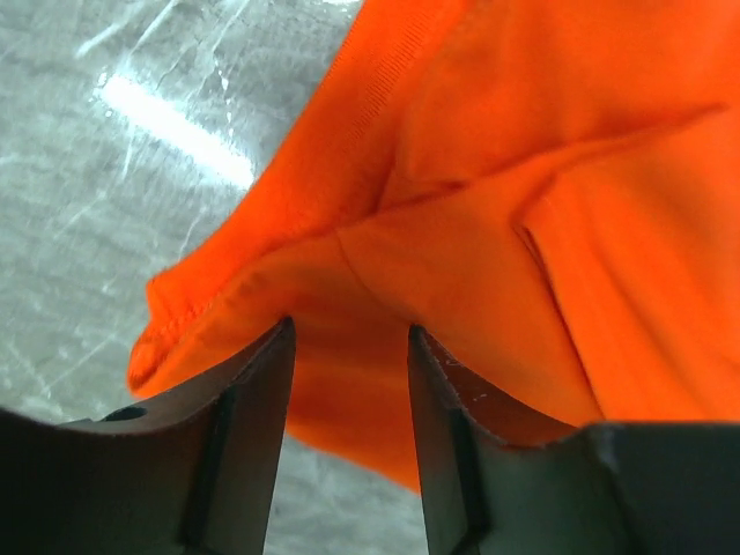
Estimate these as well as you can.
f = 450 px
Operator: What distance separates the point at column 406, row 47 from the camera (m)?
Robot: about 0.12 m
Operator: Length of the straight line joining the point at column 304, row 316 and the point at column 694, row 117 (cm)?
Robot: about 13 cm
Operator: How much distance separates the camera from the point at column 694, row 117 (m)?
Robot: about 0.13 m
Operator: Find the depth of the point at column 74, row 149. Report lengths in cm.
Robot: about 13 cm
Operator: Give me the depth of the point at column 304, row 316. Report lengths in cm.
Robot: about 15 cm
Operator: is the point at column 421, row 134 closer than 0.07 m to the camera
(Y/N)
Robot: N
